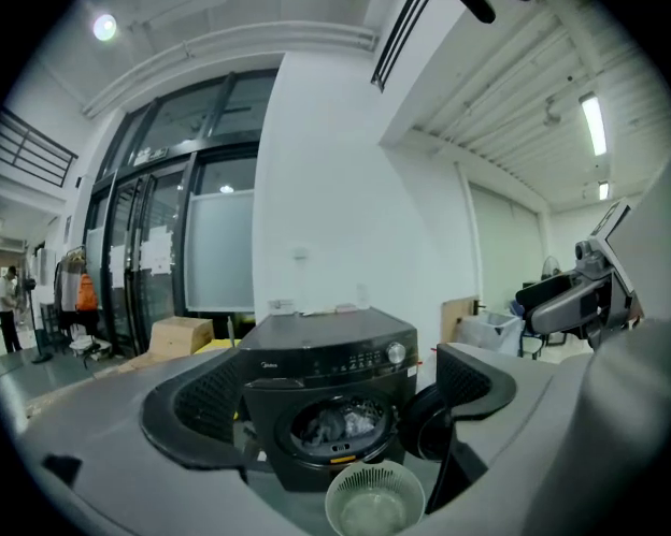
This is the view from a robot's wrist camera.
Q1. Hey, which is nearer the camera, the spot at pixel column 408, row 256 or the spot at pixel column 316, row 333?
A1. spot at pixel column 316, row 333

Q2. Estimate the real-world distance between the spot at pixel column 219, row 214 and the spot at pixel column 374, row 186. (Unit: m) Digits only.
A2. 1.54

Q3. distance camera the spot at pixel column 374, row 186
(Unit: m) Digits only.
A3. 1.34

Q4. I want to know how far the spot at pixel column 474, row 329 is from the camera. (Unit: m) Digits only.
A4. 1.22

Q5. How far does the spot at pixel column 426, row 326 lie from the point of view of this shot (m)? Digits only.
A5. 1.39

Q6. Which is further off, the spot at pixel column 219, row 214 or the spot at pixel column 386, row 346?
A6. spot at pixel column 219, row 214

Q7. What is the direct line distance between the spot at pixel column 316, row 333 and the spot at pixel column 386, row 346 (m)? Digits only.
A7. 0.23

